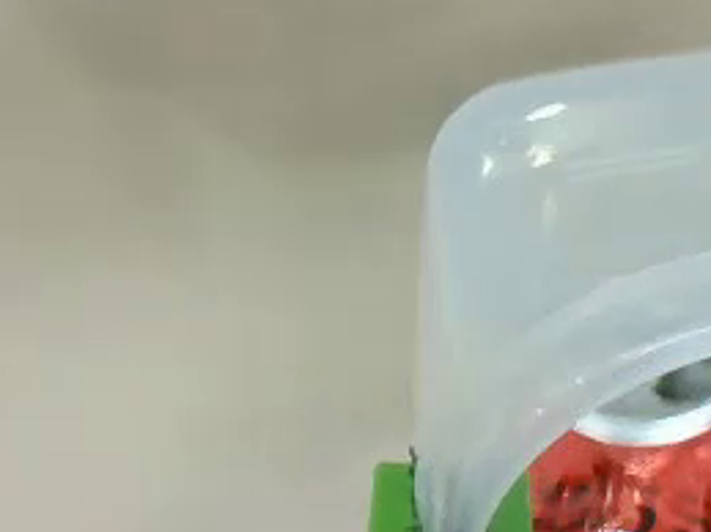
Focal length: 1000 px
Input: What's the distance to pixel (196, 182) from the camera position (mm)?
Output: I'd say 348 millimeters.
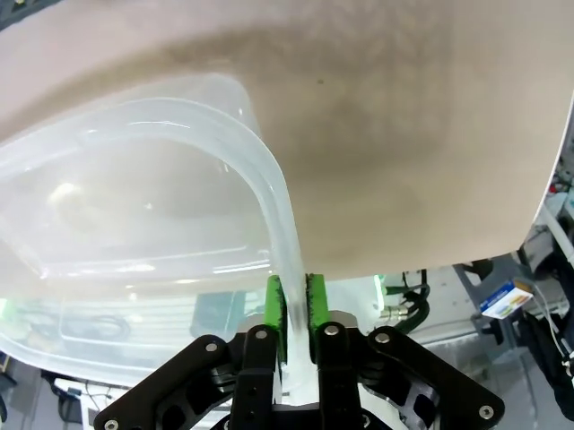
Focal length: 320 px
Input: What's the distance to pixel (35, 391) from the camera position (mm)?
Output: I'd say 2319 millimeters.
